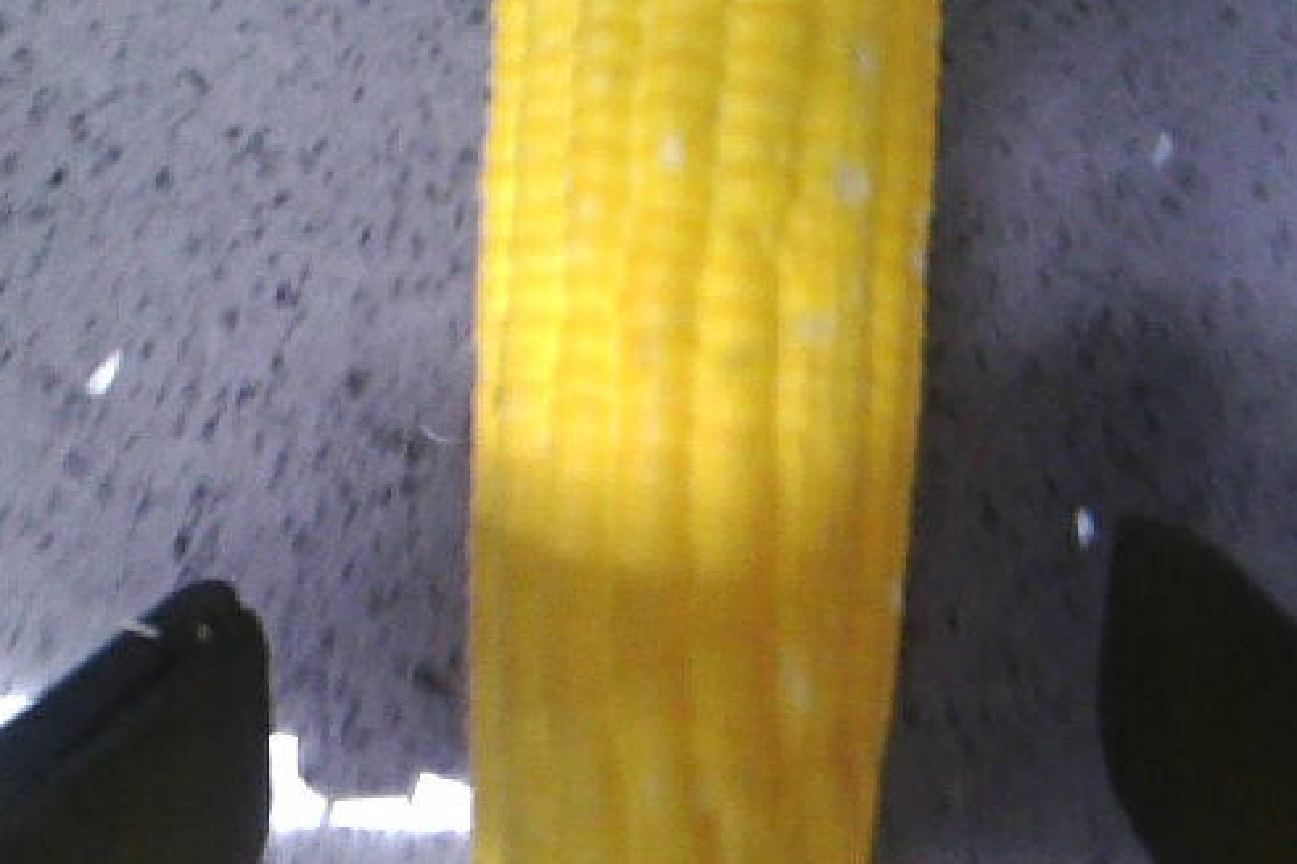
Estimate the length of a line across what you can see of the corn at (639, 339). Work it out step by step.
Real size ≈ 4.8 cm
Endpoints: (475, 333), (924, 352)
Size in the image = sqrt((924 - 475)^2 + (352 - 333)^2) = 449 px
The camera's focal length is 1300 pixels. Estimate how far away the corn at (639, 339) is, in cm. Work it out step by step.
Depth = focal length * real size / size in the image = 1300 * 4.8 / 449 = 13.9 cm
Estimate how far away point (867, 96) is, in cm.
13.2
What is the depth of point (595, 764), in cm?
12.7
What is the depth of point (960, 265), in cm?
17.7
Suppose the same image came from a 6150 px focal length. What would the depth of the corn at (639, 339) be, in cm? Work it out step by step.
Depth = focal length * real size / size in the image = 6150 * 4.8 / 449 = 65.7 cm
